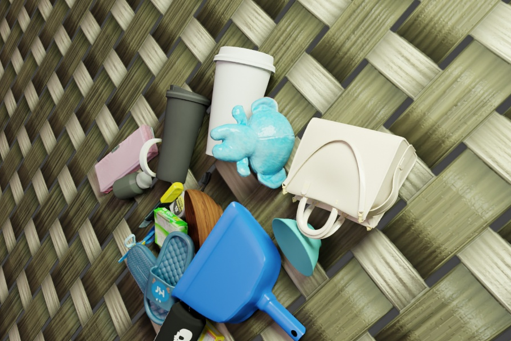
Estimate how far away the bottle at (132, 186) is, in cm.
135.7
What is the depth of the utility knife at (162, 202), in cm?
126.9
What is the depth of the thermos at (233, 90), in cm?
110.0
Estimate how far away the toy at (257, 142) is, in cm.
101.9
